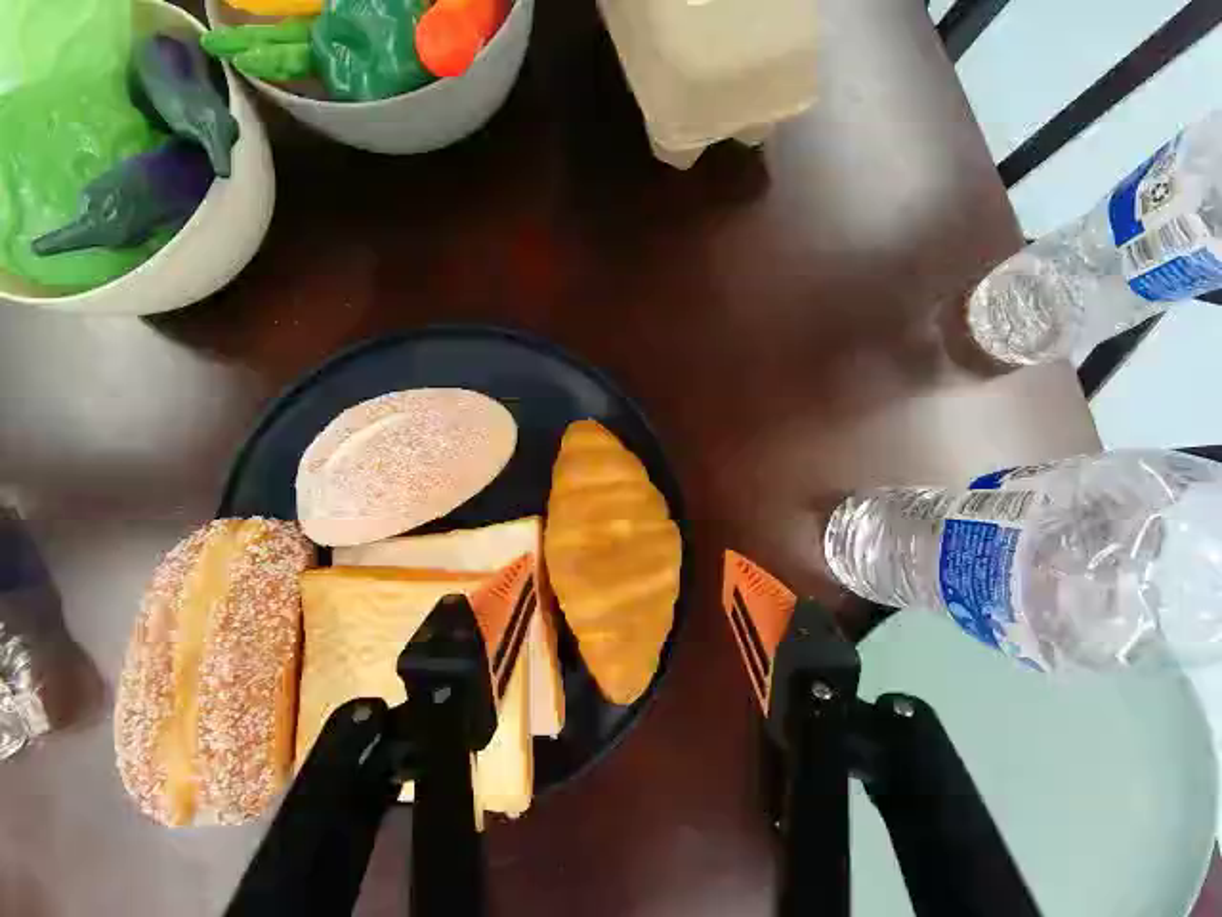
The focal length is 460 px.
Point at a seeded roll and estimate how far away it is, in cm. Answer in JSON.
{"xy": [405, 465], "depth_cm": 20.5}
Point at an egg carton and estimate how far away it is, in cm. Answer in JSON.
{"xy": [716, 69], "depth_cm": 21.2}
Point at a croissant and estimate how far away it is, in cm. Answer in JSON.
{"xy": [613, 560], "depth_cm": 21.1}
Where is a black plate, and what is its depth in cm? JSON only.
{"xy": [493, 354], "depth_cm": 25.3}
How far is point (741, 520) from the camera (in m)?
0.261
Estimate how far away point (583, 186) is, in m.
0.271
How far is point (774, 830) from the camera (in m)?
0.249
